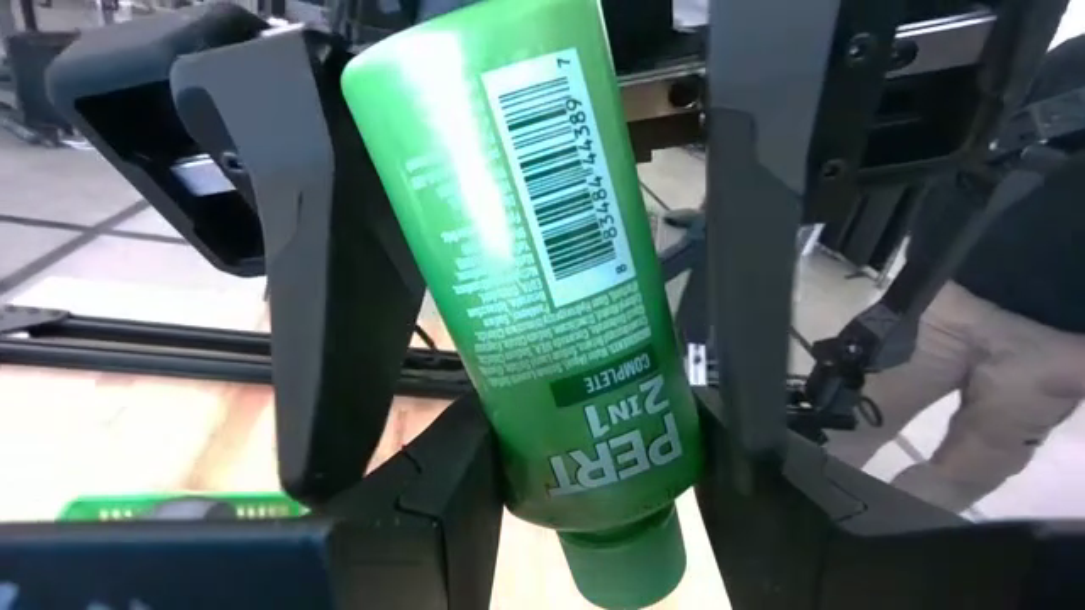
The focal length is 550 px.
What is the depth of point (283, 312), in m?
0.08
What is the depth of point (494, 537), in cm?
8.9
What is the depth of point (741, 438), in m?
0.07
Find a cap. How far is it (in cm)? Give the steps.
Location: (628, 565)
Edges: (573, 577), (683, 549)
Size in the image = √((683 − 573)² + (577 − 549)²) = 114 px
Actual size ≈ 2.0 cm
Depth = focal length × actual size ÷ size in the image = 550 × 2.0 ÷ 114 = 9.6 cm
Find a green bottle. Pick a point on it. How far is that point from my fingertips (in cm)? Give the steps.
Where the fingertips would meet: at (598, 405), depth ≈ 11.0 cm
Green bottle: at (484, 99), depth ≈ 6.9 cm
Forward = object depth − fingertip depth = 6.9 − 11.0 = -4.1 cm
Right of the fingertips ≈ -1.8 cm
Down from the fingertips ≈ -4.5 cm
Straight-line distance = √(forward² + right² + down²) = √((-4.1)² + (-1.8)² + (-4.5)²) = 6.3 cm
